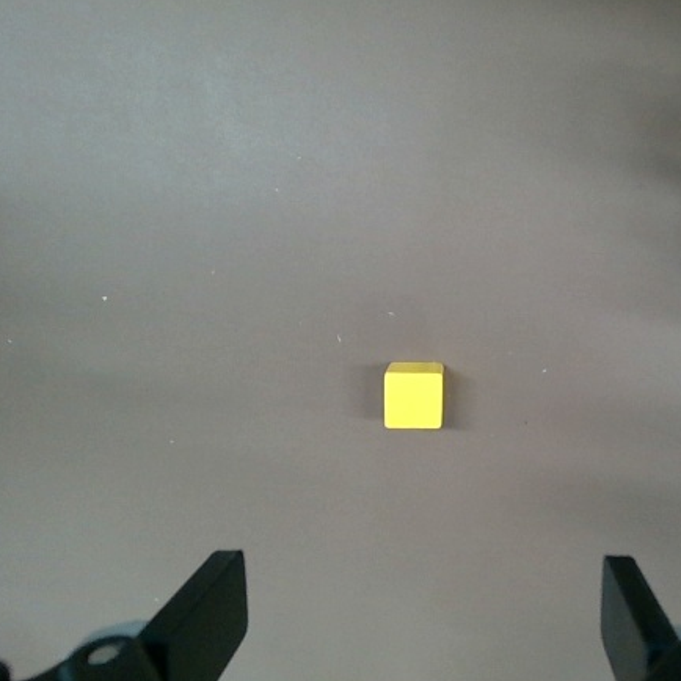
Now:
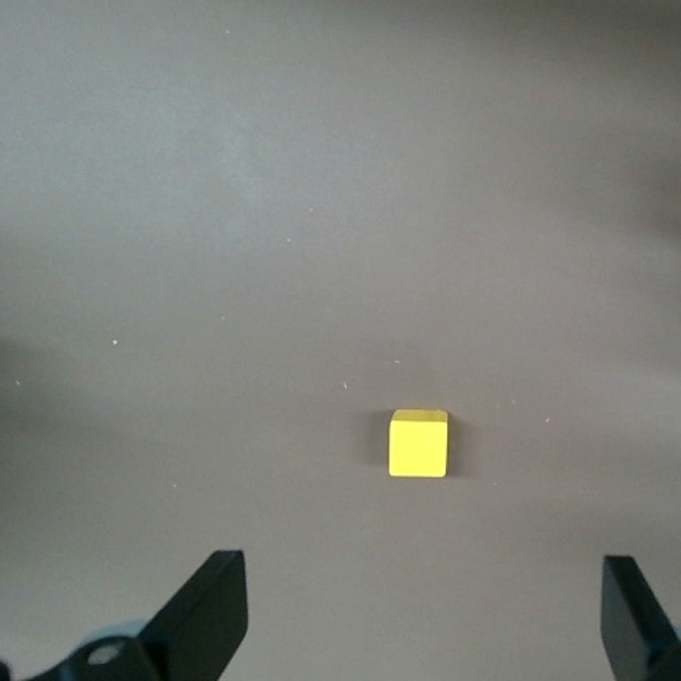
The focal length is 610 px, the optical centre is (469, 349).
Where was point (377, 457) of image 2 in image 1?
[372, 410]
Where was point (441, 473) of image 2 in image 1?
[437, 425]
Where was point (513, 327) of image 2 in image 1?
[509, 276]
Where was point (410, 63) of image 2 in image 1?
[397, 0]
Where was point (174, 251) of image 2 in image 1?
[160, 204]
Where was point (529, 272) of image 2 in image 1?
[524, 219]
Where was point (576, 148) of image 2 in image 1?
[572, 88]
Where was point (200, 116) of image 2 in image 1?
[180, 61]
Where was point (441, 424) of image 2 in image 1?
[437, 376]
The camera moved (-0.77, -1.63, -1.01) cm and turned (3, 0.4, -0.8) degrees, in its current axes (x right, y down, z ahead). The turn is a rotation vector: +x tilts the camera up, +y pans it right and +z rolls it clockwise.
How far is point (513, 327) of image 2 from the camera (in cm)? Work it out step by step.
Same point in image 1: (509, 276)
Lens distortion: small
Corrected for the turn = (509, 276) rotated by (-3, -0.4, 0.8) degrees = (505, 309)
Parallax in y = 309 - 327 = -18 px
Pixels from centre = 309 - 349 = -40 px
Depth = (focal length × move down - pixels from centre × move ahead) / parallax = (610 × (-1.63) - (-40) × (-1.01)) / (-18) = (-994.3 - 40.4) / (-18) = -1034.7 / (-18) = 57.5 cm
